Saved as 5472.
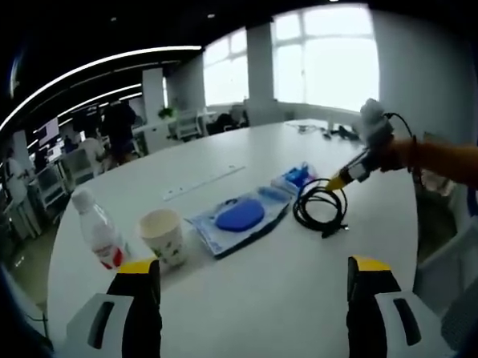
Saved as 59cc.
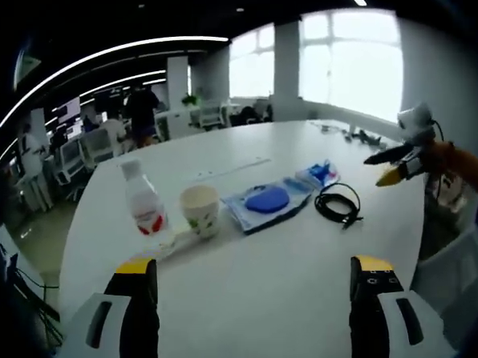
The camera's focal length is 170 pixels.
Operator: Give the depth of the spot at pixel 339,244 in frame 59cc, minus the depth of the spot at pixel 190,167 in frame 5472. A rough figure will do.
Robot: -38 cm
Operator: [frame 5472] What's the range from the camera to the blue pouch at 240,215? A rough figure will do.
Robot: 34 cm
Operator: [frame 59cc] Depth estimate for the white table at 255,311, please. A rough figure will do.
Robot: 18 cm
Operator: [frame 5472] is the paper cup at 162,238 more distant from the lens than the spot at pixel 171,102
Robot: Nope
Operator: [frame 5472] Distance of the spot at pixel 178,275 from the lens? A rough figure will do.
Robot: 23 cm
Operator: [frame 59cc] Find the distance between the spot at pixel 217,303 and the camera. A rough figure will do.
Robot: 19 cm
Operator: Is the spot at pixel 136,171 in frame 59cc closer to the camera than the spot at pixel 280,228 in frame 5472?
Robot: Yep
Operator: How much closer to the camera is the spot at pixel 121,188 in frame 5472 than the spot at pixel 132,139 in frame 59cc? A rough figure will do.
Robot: 168 cm
